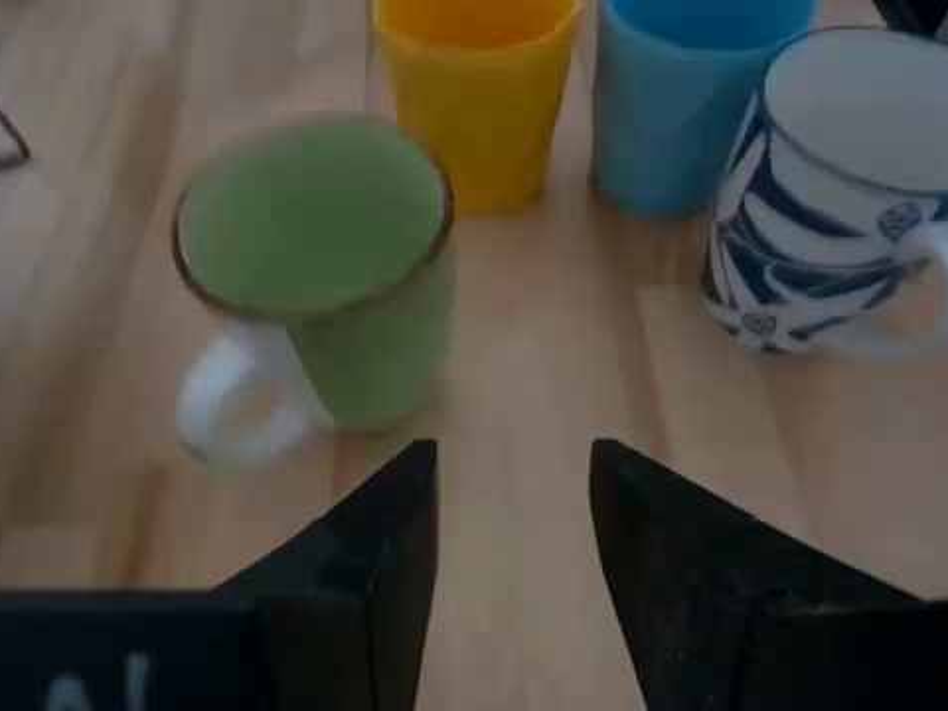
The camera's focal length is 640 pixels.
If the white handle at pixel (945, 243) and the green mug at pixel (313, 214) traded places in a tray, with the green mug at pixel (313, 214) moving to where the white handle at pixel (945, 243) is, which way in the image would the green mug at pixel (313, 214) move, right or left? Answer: right
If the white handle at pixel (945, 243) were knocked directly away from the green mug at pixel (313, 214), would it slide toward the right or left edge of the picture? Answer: right
